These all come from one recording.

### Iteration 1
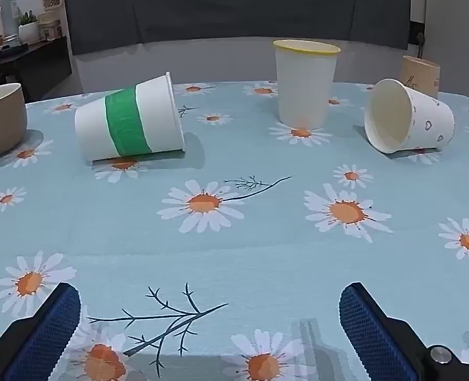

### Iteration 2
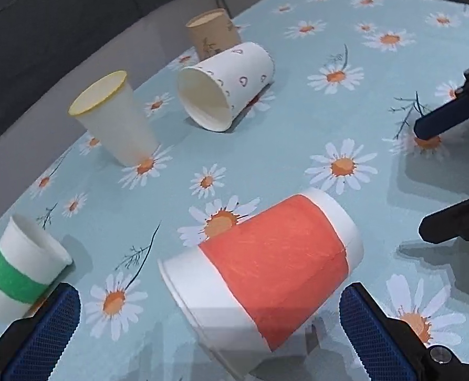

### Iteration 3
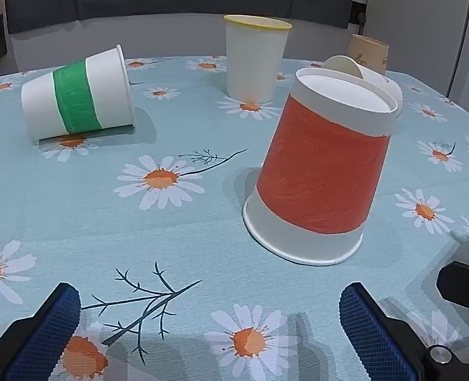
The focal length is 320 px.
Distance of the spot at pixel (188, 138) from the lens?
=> The depth is 10.6 inches.
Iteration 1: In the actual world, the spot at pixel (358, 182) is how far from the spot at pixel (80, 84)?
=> Straight line: 38.6 inches.
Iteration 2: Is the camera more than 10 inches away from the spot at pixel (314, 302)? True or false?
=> false
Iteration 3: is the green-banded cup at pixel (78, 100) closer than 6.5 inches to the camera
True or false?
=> false
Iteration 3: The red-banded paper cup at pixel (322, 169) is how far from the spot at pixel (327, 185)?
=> I get 0.4 inches.
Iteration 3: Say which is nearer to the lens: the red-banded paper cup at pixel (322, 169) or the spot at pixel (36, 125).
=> The red-banded paper cup at pixel (322, 169), by the look of it.
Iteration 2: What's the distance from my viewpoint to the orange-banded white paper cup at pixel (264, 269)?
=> I'd say 5.5 inches.
